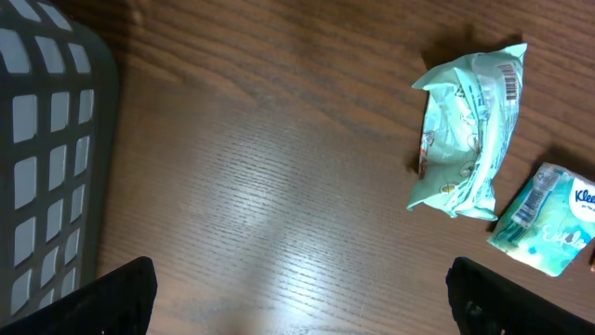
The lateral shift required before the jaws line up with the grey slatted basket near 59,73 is 0.127 m to the left.
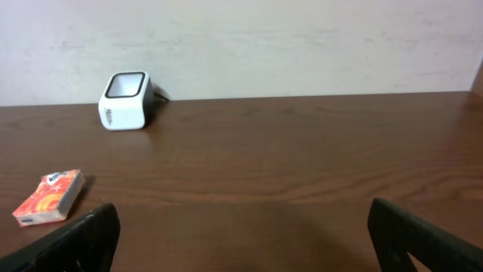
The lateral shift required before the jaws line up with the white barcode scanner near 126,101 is 0.222 m to the left.
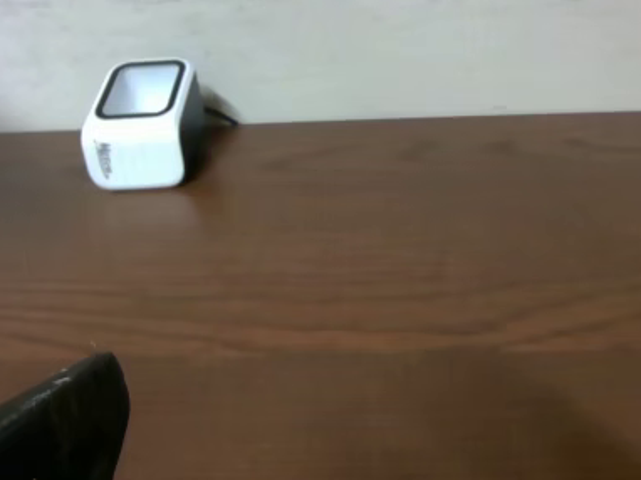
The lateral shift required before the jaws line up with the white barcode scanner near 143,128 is 0.221 m to the left.
